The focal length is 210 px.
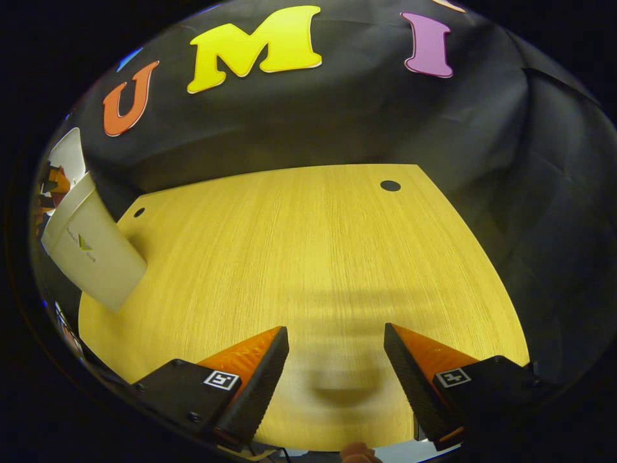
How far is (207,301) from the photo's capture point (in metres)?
0.304

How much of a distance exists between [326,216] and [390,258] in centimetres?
16.7

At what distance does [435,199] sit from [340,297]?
0.374 meters

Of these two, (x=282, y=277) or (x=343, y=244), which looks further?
(x=343, y=244)

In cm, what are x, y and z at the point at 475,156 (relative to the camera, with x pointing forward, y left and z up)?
(46.1, -53.1, 29.0)

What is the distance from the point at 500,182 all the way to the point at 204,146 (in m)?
0.989

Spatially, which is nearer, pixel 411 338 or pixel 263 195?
pixel 411 338

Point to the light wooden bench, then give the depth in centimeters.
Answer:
(323, 258), 35.0 centimeters

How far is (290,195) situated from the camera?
0.501m

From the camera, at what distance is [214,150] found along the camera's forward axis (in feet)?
1.726

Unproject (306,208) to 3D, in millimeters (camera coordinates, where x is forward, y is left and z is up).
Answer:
(455, 6, 58)

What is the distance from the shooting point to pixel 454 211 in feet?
1.313

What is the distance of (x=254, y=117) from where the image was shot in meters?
0.457

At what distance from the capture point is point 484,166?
18.41 inches

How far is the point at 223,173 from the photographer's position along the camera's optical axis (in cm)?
60.2

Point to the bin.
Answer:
(93, 251)

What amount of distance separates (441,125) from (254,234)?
607 millimetres

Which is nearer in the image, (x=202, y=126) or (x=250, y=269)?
(x=250, y=269)

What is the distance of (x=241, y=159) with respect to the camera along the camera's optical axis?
56.2 cm
